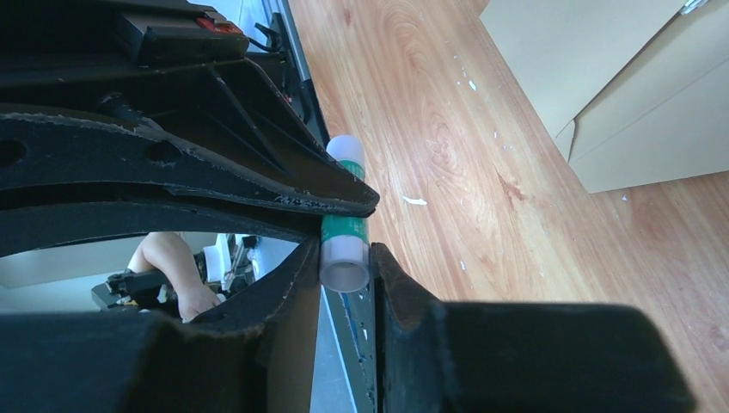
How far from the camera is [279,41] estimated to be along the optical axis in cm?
54.9

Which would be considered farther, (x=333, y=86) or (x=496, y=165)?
(x=333, y=86)

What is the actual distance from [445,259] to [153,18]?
236 millimetres

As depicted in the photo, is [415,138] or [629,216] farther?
[415,138]

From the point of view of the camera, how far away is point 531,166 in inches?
8.27

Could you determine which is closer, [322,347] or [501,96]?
[501,96]

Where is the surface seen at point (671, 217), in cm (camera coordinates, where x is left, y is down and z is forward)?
(-13.1, 0.5, 15.4)

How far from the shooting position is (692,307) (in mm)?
151

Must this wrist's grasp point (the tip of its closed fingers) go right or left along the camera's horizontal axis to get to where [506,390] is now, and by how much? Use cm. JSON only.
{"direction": "right", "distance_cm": 1.8}

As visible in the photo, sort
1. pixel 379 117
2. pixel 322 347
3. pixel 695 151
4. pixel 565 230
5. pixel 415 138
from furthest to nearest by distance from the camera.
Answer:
pixel 322 347
pixel 379 117
pixel 415 138
pixel 565 230
pixel 695 151

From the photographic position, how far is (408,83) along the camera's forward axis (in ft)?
0.99

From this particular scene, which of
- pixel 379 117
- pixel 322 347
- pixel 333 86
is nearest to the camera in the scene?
pixel 379 117

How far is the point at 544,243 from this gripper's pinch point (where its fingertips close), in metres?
0.12

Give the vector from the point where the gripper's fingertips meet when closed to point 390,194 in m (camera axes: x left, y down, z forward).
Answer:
(-0.034, -0.027, 0.194)

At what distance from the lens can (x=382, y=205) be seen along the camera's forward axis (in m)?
0.36

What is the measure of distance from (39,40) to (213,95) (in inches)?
1.86

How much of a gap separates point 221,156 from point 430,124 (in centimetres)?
20.2

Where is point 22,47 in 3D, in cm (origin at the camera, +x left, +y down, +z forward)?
(8.7, -4.0, 9.4)

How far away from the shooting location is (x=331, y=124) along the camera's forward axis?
0.44 m

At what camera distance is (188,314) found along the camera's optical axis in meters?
1.05

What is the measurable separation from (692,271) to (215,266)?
1.15 metres

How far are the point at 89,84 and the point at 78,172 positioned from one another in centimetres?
2.3

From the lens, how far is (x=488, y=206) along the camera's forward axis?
0.792ft

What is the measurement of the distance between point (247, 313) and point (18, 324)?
0.143 feet

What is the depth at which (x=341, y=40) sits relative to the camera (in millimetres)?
397

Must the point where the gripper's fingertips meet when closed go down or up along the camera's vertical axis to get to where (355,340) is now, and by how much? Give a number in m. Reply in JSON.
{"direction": "down", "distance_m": 0.144}

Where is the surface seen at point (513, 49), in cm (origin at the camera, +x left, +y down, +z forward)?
(-8.7, -8.9, 21.0)
